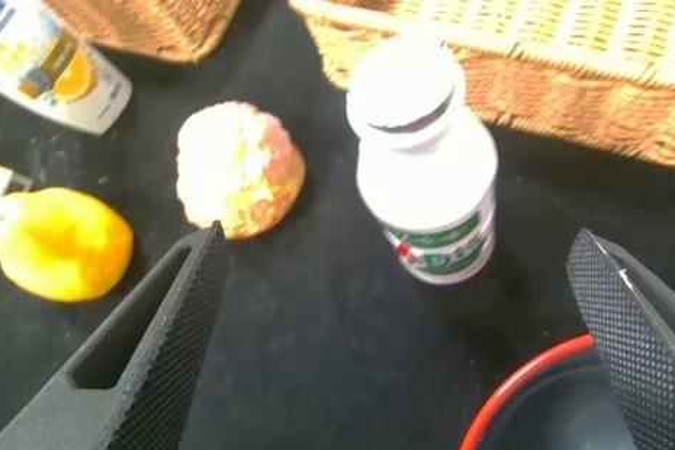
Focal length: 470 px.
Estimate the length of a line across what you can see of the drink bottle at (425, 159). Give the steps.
Real span ≈ 4.9 cm
Opposite edges: (359, 190), (489, 131)
Span in pixels = √((489 - 359)² + (190 - 131)²) = 143 px
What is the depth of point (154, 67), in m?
0.360
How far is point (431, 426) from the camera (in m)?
0.236
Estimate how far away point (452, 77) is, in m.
0.127
